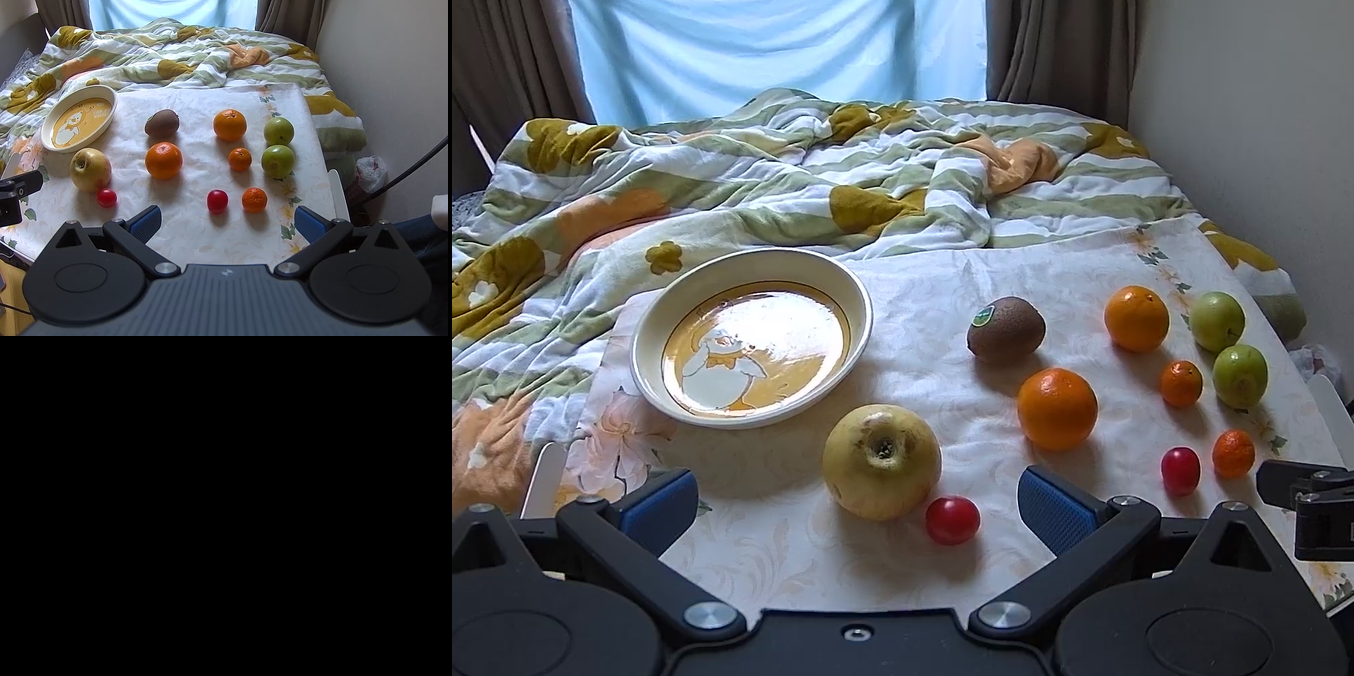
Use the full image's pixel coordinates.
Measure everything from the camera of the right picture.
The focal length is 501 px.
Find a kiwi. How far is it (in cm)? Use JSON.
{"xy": [1005, 329], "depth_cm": 35.6}
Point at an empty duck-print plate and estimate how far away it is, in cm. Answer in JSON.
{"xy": [750, 335], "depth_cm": 41.1}
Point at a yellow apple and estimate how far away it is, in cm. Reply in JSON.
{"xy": [881, 460], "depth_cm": 27.1}
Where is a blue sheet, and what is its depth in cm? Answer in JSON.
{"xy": [776, 25], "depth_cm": 125.4}
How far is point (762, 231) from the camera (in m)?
0.816
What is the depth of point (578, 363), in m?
0.674
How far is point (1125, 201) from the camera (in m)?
0.839
